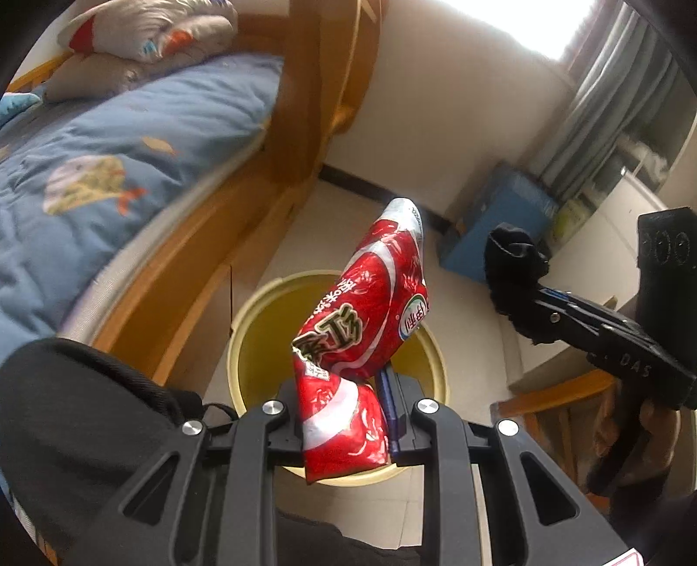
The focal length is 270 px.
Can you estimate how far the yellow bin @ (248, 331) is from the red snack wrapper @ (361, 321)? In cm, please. 25.1
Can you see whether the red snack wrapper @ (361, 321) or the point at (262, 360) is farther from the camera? point at (262, 360)
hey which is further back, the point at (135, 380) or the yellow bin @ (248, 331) yellow bin @ (248, 331)
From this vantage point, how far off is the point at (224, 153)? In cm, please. 28.8
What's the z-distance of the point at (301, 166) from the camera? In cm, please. 42.1
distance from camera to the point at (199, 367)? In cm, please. 36.6
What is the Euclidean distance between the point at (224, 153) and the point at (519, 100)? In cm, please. 98.0
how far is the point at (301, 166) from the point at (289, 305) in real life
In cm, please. 23.9
